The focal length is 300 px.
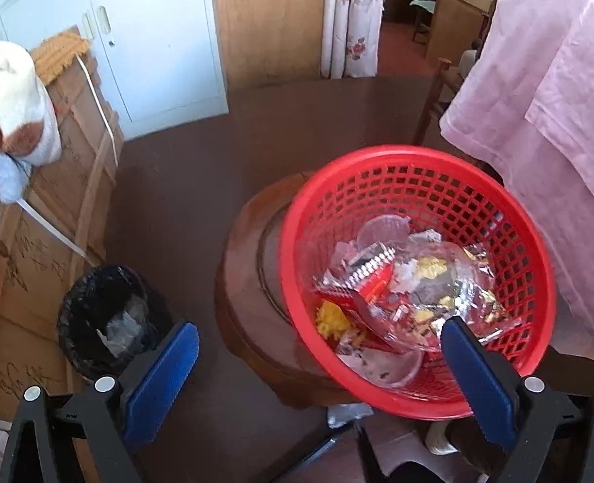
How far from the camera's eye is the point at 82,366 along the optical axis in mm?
425

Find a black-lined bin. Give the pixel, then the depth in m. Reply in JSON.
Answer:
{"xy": [100, 313], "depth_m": 0.574}

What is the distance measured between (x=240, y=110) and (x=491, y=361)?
1299 mm

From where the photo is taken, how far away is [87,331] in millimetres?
532

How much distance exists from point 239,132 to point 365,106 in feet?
1.86

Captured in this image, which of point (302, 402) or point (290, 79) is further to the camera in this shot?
point (290, 79)

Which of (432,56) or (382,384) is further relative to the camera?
(432,56)

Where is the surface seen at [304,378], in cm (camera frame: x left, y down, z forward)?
(-0.7, 15.8, 32.0)

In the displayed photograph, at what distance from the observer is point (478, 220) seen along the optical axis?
0.785ft

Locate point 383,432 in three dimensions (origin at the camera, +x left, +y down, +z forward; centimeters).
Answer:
(-19.4, 45.1, 57.8)

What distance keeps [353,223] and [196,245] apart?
0.66 metres

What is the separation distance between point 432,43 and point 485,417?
248.8cm

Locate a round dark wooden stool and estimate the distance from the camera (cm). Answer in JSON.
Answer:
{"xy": [246, 275], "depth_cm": 37.7}

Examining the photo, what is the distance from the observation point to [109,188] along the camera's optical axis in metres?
0.92

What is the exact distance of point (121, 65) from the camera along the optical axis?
840 mm

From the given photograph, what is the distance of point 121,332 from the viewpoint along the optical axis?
585 mm

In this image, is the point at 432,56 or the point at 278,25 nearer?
the point at 278,25

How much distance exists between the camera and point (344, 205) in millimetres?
255

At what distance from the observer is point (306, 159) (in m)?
1.02

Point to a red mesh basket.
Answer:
(528,237)
